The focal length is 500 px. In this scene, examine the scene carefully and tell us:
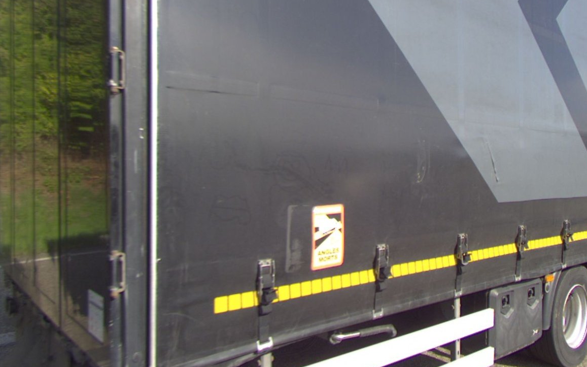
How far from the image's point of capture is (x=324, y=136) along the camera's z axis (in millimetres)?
2071

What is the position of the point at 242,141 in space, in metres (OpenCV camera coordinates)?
(-0.17, -0.14, 1.76)

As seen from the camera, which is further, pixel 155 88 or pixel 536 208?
pixel 536 208

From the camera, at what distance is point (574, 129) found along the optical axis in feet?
10.9

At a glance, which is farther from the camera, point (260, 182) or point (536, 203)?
point (536, 203)

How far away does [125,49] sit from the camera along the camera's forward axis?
1.57 meters

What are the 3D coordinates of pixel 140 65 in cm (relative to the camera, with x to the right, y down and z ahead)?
(-46, -34, 155)

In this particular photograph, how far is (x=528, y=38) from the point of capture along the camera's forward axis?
2945 mm

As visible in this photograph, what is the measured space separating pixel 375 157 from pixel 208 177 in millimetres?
862

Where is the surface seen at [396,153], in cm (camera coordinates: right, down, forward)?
(46, -13, 224)

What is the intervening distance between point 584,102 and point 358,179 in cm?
234

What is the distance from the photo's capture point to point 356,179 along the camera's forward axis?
2079 millimetres

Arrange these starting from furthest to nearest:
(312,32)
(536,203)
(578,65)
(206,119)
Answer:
(578,65)
(536,203)
(312,32)
(206,119)

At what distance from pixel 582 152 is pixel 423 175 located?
1.76m

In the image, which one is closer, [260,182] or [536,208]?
[260,182]

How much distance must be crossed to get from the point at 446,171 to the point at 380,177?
40cm

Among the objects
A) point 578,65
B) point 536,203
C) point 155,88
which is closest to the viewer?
point 155,88

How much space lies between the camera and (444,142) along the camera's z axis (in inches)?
99.4

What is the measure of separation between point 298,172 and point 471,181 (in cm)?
119

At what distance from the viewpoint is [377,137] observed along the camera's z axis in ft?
7.18

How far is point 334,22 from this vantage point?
78.8 inches

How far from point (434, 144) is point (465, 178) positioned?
0.96ft

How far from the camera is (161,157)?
1625 millimetres
